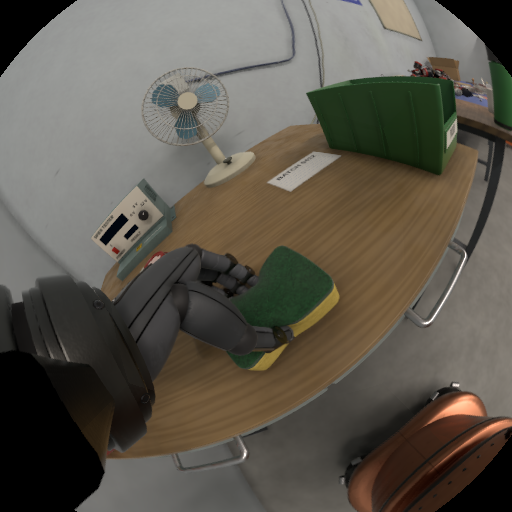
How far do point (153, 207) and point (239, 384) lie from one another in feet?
1.451

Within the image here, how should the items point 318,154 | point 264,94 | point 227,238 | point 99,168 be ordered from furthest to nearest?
1. point 264,94
2. point 99,168
3. point 318,154
4. point 227,238

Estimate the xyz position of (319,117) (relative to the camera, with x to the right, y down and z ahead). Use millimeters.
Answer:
(117, -256, 268)

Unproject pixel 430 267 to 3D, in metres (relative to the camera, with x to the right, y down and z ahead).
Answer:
(0.148, 0.010, 0.111)

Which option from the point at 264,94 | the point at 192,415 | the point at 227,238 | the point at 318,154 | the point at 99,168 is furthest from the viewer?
the point at 264,94

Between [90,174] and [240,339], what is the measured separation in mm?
764

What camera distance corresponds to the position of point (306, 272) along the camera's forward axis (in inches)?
5.26

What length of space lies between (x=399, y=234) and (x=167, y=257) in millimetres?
194

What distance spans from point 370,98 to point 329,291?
262 mm

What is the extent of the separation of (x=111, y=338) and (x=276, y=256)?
0.451 feet

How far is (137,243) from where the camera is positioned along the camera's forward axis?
44.2 centimetres

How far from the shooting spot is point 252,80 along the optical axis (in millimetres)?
511

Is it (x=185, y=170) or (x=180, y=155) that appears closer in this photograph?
(x=180, y=155)

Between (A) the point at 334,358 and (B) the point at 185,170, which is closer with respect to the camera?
(A) the point at 334,358

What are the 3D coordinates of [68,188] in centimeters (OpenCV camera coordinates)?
(-69.5, -25.0, 41.5)

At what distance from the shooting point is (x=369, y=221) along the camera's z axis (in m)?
0.173

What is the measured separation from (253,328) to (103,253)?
815 millimetres

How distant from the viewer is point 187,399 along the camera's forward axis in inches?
5.50

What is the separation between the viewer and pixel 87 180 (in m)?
0.447

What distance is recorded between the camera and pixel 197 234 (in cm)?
33.7

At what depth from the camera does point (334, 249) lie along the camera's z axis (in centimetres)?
17.5

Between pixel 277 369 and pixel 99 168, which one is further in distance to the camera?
pixel 99 168

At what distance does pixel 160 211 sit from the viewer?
433 millimetres
